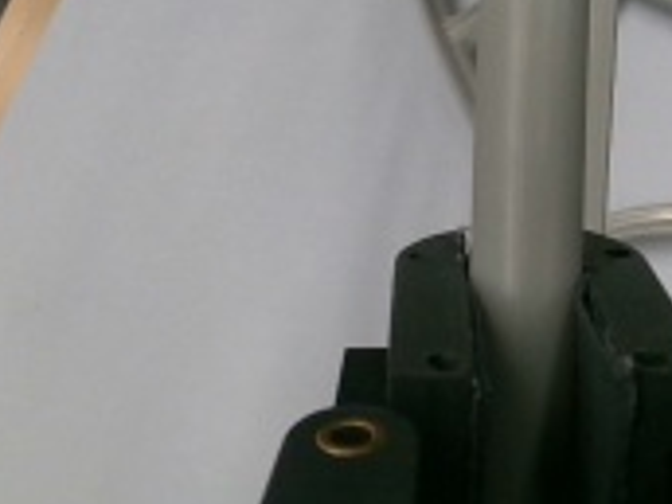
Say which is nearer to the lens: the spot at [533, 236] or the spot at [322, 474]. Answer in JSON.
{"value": "spot at [322, 474]"}
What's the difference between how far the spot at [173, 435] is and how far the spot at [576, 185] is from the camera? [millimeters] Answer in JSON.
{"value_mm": 236}
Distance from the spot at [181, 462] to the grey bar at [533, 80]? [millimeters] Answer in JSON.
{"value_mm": 261}
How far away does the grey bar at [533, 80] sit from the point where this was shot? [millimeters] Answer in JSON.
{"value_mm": 89}
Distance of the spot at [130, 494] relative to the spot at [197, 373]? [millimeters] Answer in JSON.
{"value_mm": 51}
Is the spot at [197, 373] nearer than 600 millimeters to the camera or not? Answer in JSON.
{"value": true}
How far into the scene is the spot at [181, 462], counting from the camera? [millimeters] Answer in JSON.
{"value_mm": 319}
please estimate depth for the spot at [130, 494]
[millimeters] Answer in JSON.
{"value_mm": 327}
